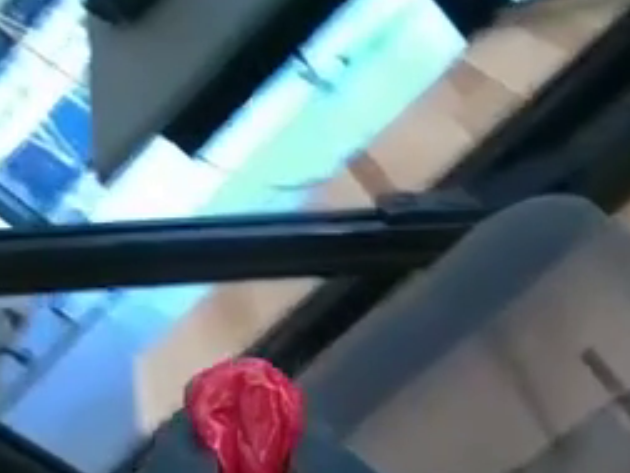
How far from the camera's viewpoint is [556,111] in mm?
358

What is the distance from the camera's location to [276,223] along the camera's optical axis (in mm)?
314

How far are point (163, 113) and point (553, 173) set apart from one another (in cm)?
35.5

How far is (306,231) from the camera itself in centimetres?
31.0

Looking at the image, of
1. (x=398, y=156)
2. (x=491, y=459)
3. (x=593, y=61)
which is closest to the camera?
(x=491, y=459)

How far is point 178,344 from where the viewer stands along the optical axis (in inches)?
19.29

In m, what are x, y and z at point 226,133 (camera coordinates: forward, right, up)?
(0.634, -0.070, 0.078)

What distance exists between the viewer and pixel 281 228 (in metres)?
0.31

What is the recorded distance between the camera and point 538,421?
0.946ft

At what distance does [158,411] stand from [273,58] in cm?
29.2

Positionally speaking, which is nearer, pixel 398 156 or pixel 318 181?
pixel 398 156

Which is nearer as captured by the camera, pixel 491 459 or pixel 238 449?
pixel 238 449

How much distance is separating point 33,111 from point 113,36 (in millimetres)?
2074

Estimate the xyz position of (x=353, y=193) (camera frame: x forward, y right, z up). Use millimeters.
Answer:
(472, 20, 23)

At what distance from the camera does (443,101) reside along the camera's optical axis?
469mm

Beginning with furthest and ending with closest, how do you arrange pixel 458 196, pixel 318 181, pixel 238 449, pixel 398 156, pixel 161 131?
pixel 161 131 > pixel 318 181 > pixel 398 156 > pixel 458 196 > pixel 238 449

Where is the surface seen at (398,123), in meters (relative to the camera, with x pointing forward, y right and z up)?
(0.487, 0.046, 0.063)

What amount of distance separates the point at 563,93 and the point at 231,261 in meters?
0.16

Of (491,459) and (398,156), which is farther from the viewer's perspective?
(398,156)

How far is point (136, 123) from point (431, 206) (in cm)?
36.7

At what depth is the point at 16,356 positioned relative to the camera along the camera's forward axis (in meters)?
2.94

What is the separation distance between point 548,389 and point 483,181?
0.298 feet

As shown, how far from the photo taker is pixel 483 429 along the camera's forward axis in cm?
30.1
